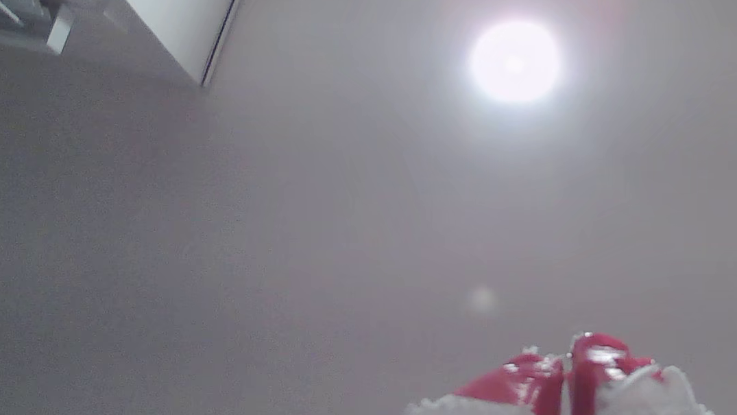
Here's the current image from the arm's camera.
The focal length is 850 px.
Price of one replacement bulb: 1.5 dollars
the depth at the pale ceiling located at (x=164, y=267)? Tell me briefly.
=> 78.6 centimeters.
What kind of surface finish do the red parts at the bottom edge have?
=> They look shiny, with bright white highlights on them.
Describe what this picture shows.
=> It shows a plain greyish surface, likely a ceiling, with a glowing round light, a pale angular structure in the top left corner, and shiny red and white parts at the bottom edge.
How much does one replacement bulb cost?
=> 1.5 dollars
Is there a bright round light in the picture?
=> Yes, there is.
